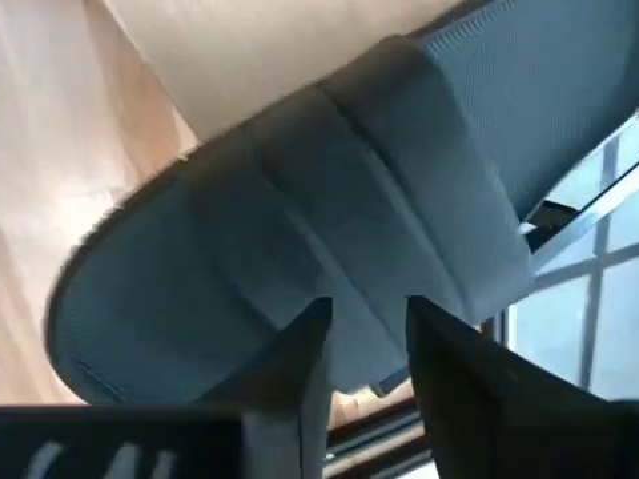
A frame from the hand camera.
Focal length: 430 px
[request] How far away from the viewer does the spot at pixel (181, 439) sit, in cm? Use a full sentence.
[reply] Looking through the camera, the spot at pixel (181, 439) is about 3.5cm away.
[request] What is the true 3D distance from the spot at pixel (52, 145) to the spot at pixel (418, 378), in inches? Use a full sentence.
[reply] Taking depth into account, the spot at pixel (52, 145) and the spot at pixel (418, 378) are 10.2in apart.
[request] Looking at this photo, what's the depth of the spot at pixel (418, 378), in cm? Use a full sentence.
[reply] The range from the camera to the spot at pixel (418, 378) is 9.2cm.
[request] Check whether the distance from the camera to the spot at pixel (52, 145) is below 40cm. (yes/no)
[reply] yes
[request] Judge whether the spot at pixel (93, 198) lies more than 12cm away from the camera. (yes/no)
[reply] yes
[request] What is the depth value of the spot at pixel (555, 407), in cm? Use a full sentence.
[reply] The z-distance from the camera to the spot at pixel (555, 407) is 5.5cm.
